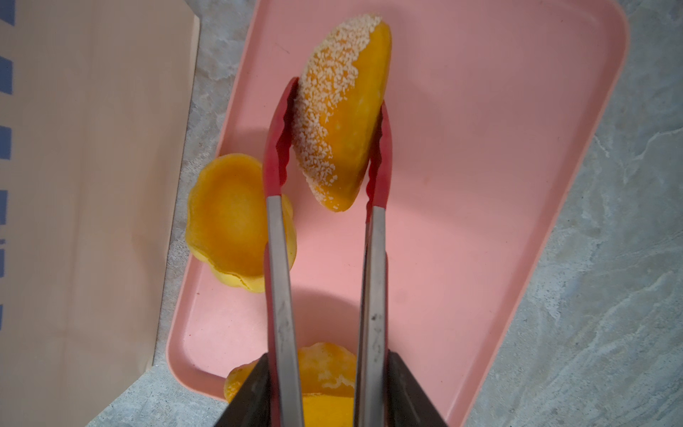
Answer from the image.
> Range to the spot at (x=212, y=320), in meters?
0.211 m.
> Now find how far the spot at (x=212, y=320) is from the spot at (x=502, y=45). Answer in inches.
12.3 in.
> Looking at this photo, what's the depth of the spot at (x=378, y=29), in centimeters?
10.2 cm.
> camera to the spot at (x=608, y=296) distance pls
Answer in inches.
8.5 in.
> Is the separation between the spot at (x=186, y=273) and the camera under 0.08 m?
No.
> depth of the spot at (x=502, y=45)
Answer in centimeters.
18.4 cm.
